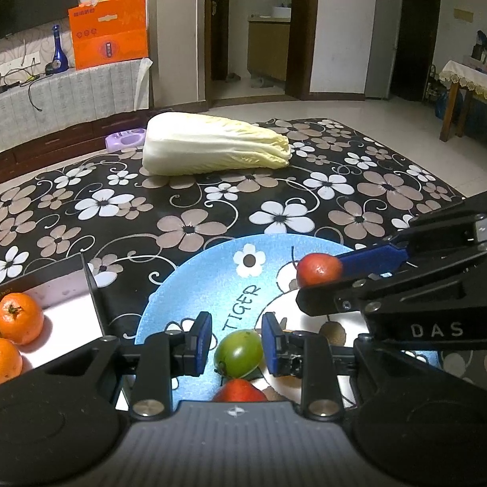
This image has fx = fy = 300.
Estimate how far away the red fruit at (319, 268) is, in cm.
18.5
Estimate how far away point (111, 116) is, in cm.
143.2
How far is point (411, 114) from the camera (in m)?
2.608
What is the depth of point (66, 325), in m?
0.210
